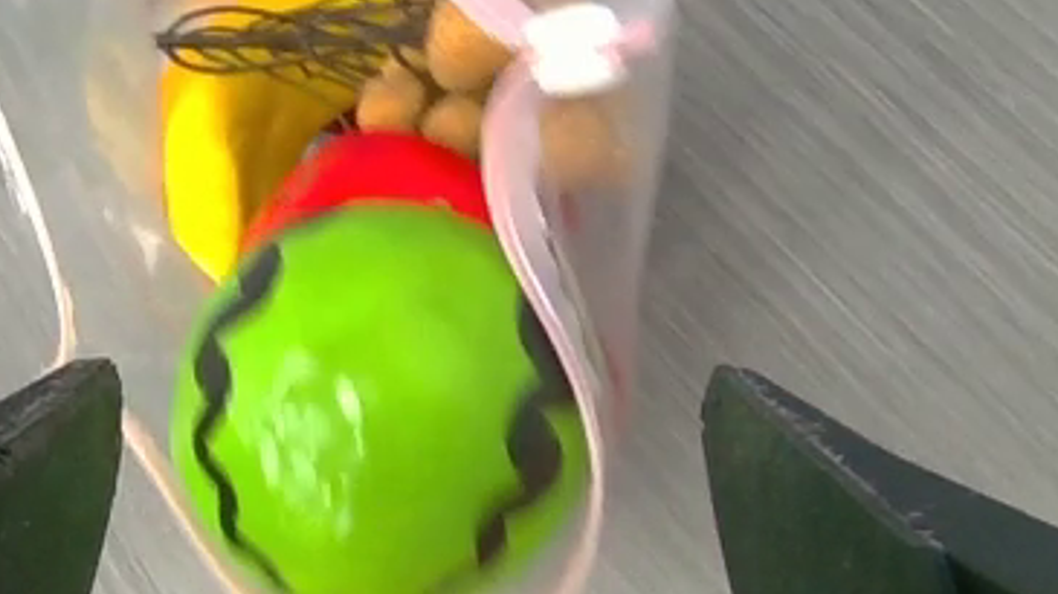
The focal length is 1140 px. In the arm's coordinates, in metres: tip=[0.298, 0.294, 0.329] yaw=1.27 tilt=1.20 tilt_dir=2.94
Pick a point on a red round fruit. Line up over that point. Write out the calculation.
Red round fruit: pixel (360, 166)
Spot straight below the gripper: (486, 448)
Error right in the image ≈ -0.027 m
Error up in the image ≈ 0.060 m
Image right, in the arm's axes = (cos(yaw), sin(yaw)) = (cos(1.27), sin(1.27)) = (0.296, 0.955)
Image up, in the arm's axes = (-sin(yaw), cos(yaw)) = (-0.955, 0.296)
Move = error right × image right + error up × image up = -0.027 × (0.296, 0.955) + 0.060 × (-0.955, 0.296) = (-0.065, -0.008) m
Goal = tip + move = (0.298, 0.294) + (-0.065, -0.008) = (0.233, 0.286) m
Length of the move = √((-0.065)² + (-0.008)²) = 0.065 m
Lined up already (within 0.02 m)? 0.065 ≥ 0.02, so no
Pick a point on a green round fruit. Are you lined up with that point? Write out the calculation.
Green round fruit: pixel (381, 453)
Spot straight below the gripper: (486, 448)
Error right in the image ≈ -0.016 m
Error up in the image ≈ -0.001 m
Image right, in the arm's axes = (cos(yaw), sin(yaw)) = (cos(1.27), sin(1.27)) = (0.296, 0.955)
Image up, in the arm's axes = (-sin(yaw), cos(yaw)) = (-0.955, 0.296)
Move = error right × image right + error up × image up = -0.016 × (0.296, 0.955) + (-0.001) × (-0.955, 0.296) = (-0.004, -0.016) m
Goal = tip + move = (0.298, 0.294) + (-0.004, -0.016) = (0.294, 0.278) m
Length of the move = √((-0.004)² + (-0.016)²) = 0.016 m
Lined up (within 0.02 m)? 0.016 < 0.02, so yes
